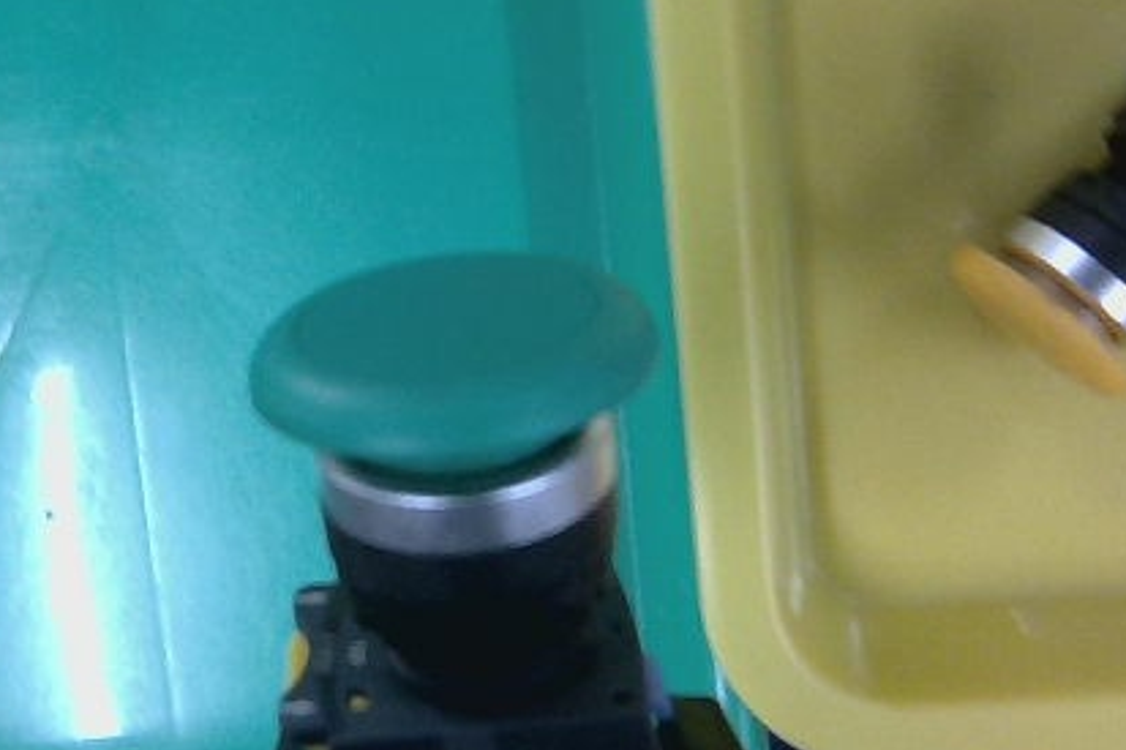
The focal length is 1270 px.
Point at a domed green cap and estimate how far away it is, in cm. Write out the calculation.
Pixel: (440, 364)
Edge pixels: (254, 364), (650, 364)
Size in the image = 650 - 254 = 396 px
Actual size ≈ 3.9 cm
Distance from the camera = focal length * actual size / size in the image = 1270 * 3.9 / 396 = 12.5 cm
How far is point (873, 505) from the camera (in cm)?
25.9
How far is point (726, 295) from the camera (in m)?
0.228
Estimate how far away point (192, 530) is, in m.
0.278
